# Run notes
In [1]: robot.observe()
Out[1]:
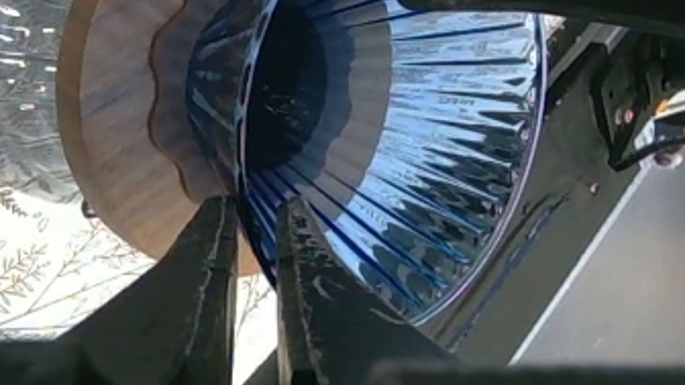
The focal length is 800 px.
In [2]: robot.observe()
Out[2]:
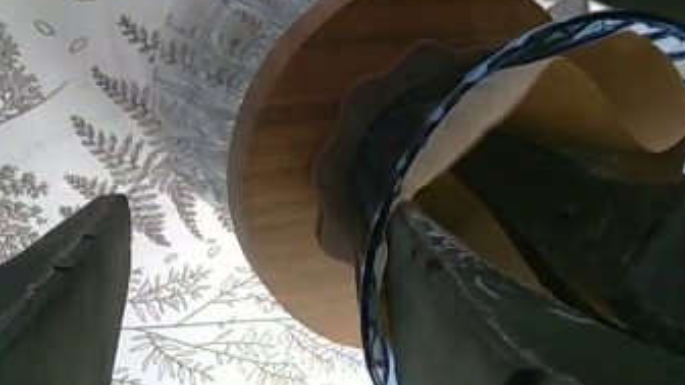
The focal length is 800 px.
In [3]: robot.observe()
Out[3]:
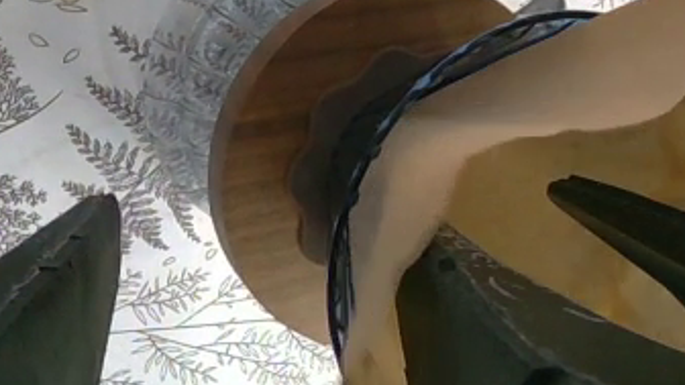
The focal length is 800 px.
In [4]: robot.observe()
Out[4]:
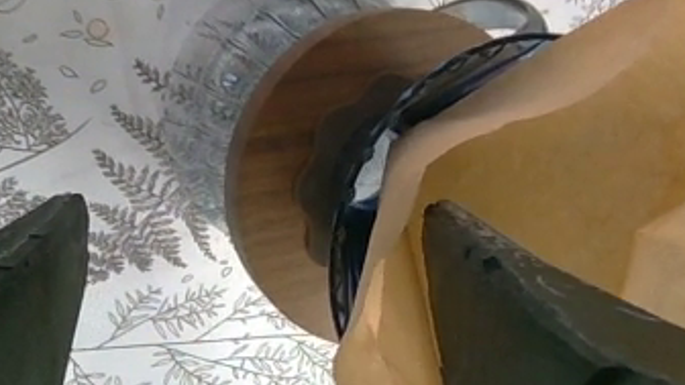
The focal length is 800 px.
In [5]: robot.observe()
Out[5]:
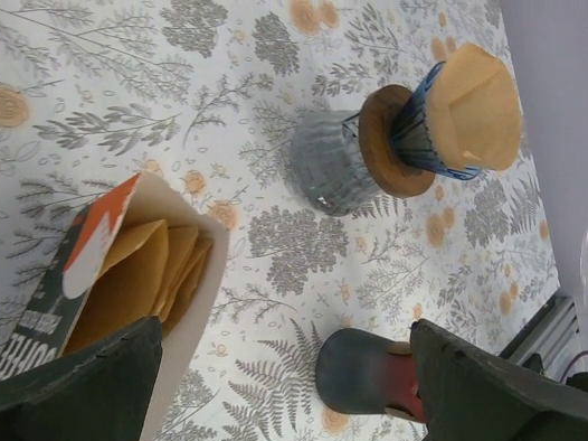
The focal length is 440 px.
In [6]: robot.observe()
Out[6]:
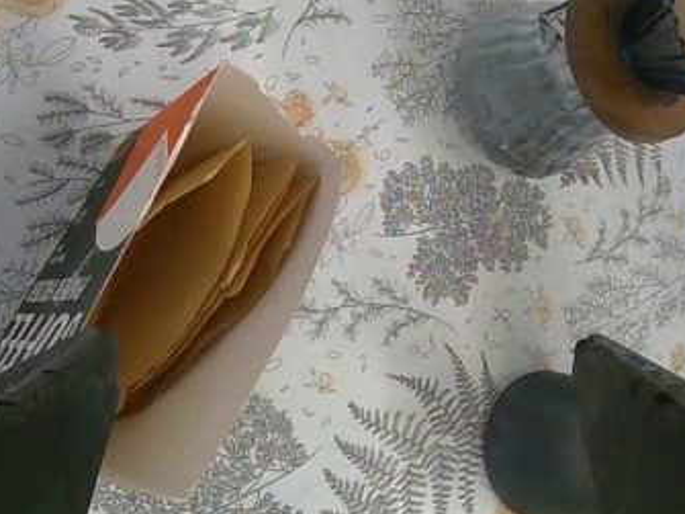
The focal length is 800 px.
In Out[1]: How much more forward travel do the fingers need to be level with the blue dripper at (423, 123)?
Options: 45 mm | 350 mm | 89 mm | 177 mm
45 mm
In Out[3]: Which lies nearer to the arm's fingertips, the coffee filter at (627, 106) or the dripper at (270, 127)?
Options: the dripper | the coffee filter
the dripper
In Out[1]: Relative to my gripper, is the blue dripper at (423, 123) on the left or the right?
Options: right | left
right
